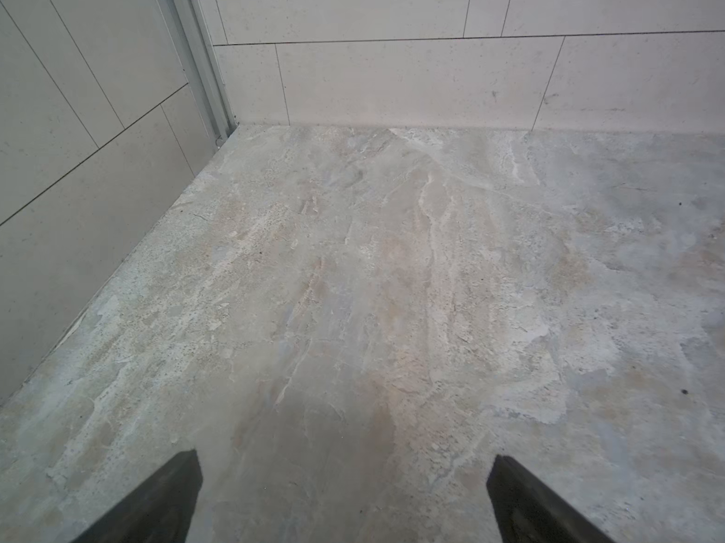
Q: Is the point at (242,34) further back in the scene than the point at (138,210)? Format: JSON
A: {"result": true}
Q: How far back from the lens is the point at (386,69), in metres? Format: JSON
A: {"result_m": 0.384}
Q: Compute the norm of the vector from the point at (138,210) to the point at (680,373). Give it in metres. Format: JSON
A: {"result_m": 0.460}
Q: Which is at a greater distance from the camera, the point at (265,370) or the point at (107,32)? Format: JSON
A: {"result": "point at (107,32)"}
